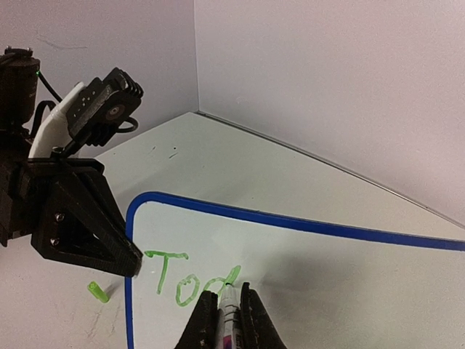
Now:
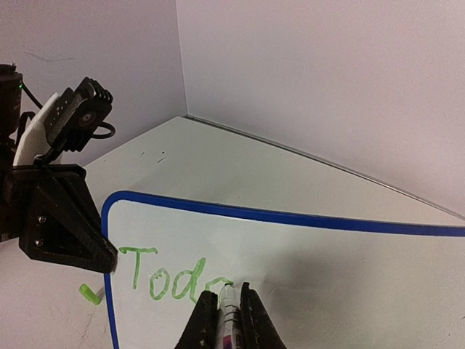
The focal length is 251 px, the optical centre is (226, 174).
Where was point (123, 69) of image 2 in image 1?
[137, 61]
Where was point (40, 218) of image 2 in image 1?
[58, 216]
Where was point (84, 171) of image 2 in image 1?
[103, 166]
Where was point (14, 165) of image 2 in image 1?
[30, 157]
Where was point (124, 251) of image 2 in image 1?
[150, 255]
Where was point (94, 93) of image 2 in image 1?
[126, 85]
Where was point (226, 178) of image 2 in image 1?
[239, 178]
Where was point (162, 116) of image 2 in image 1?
[173, 111]
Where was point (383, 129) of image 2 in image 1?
[398, 137]
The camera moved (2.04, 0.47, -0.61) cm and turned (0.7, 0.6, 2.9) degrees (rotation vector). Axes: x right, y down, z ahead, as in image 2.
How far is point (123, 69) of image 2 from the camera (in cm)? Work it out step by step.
In image 1: (137, 61)
Lens distortion: too large to triangulate
Depth ≈ 57.4 cm
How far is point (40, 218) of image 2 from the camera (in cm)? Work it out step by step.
In image 1: (58, 216)
Lens distortion: too large to triangulate
Depth ≈ 14.1 cm
